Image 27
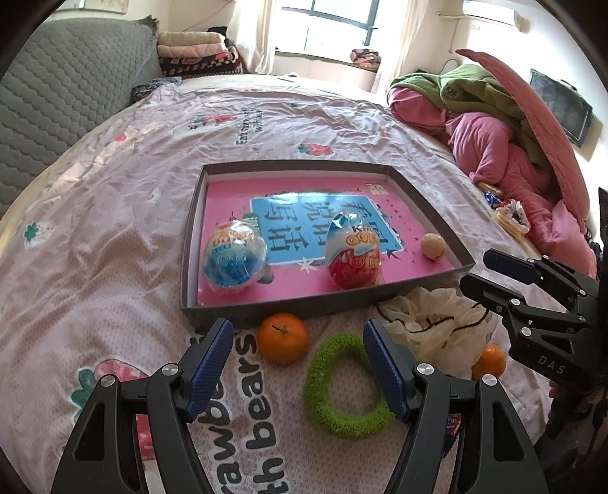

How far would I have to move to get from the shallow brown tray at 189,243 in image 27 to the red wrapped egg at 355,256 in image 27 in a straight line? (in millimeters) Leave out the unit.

148

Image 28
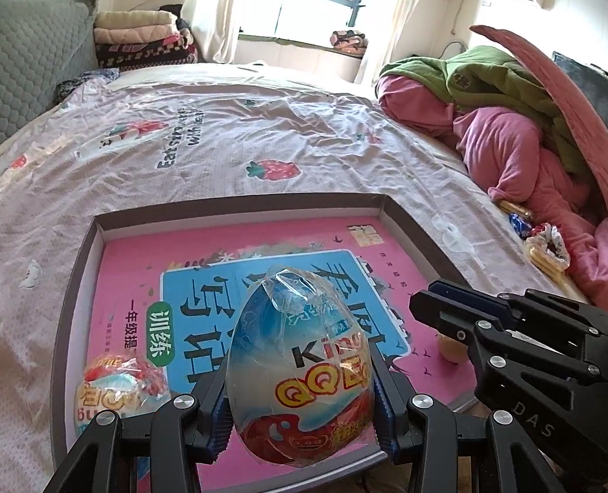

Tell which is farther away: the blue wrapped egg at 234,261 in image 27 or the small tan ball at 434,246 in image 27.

small tan ball

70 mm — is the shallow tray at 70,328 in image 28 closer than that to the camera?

Nope.

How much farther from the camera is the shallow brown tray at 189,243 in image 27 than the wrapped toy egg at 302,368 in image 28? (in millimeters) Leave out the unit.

131

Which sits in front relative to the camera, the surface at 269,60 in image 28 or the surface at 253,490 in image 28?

surface at 253,490 in image 28

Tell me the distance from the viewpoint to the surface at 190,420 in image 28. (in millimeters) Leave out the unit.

64

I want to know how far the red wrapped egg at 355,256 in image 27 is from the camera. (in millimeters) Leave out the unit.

180

